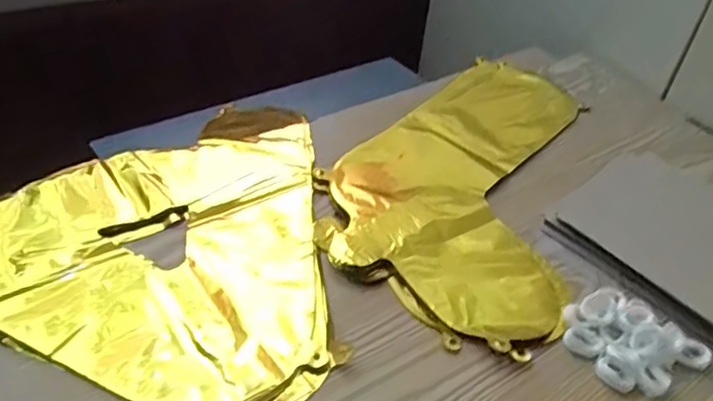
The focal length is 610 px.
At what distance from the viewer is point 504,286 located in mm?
489

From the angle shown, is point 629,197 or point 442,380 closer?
point 442,380

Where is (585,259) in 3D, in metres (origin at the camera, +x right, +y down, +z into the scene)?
(0.199, 0.051, 0.527)

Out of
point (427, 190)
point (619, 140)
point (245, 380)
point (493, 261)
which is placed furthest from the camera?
point (619, 140)

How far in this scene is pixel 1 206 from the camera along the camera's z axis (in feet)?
1.64

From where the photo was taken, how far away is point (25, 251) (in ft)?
1.52

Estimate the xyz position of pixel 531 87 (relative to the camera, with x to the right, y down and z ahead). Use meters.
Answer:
(0.218, -0.141, 0.757)

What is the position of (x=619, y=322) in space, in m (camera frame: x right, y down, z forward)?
(0.201, 0.094, 0.464)

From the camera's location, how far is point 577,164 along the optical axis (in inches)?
25.22

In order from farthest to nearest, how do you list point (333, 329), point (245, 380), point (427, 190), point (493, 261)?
point (427, 190) > point (493, 261) > point (333, 329) > point (245, 380)

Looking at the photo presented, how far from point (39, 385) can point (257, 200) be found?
22.6cm

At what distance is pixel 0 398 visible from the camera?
375 millimetres

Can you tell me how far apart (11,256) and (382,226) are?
0.29 m

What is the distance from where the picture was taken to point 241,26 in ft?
3.70

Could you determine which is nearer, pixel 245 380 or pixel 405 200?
pixel 245 380

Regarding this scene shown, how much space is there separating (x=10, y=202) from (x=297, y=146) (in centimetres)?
25.8

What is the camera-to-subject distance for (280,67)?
1.25 metres

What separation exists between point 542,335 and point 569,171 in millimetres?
234

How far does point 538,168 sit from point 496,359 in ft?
0.85

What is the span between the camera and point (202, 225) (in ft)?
1.67

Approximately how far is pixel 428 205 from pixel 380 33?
0.81 meters

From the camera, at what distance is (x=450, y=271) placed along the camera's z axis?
0.49 metres
